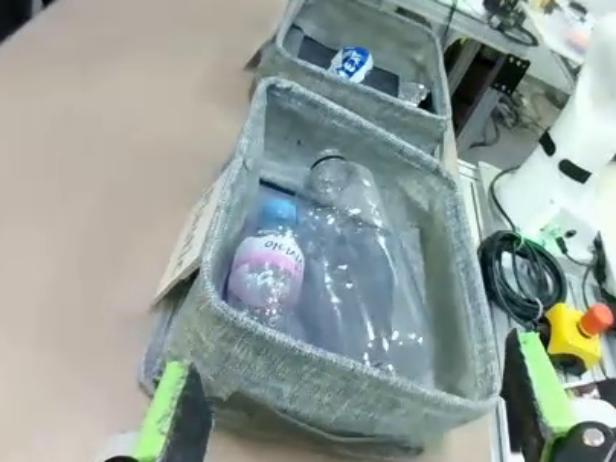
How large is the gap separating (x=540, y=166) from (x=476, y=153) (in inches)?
71.06

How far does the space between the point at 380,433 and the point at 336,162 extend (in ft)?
0.907

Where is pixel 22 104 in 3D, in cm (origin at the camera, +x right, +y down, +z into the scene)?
(-29.4, -12.7, 50.4)

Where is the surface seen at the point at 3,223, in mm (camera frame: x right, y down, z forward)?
(-250, -5, 408)

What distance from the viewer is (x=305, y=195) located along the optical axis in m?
0.528

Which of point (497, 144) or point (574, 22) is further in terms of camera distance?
point (497, 144)

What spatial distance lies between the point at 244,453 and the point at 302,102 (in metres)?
0.312

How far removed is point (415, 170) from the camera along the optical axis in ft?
1.804

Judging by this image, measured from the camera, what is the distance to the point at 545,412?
10.2cm

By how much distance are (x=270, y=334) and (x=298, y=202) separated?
0.238m

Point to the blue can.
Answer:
[352,64]

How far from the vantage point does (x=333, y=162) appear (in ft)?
1.761

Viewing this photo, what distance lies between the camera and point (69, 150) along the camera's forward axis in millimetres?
489

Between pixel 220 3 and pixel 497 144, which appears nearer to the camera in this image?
pixel 220 3

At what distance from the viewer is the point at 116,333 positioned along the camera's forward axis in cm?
38.6

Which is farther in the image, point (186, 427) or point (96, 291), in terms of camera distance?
point (96, 291)

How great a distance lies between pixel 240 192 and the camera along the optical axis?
39.6cm

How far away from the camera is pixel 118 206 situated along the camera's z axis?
18.34 inches
